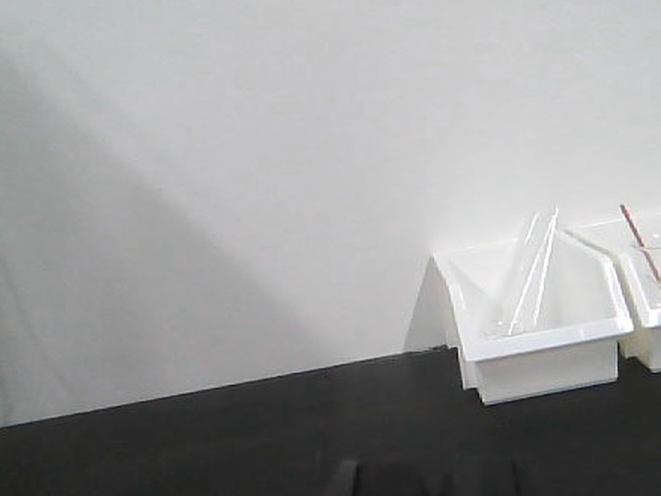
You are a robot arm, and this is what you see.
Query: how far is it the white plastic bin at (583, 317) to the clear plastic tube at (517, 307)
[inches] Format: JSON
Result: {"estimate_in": 4.8}
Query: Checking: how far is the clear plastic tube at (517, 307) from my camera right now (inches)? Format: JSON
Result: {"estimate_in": 33.7}
